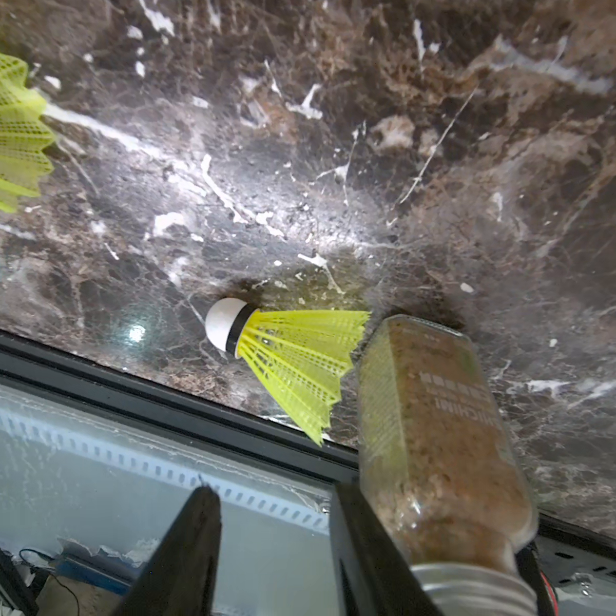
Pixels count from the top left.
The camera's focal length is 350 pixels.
Question: To look directly at the spice jar, should a person facing the camera head-on turn left or right?
(A) left (B) right
Answer: A

Question: If you tore the picture into two strips with a vertical tear separating the spice jar from the lone shuttlecock, which strip would the spice jar be on, the right or left strip?
(A) right (B) left
Answer: A

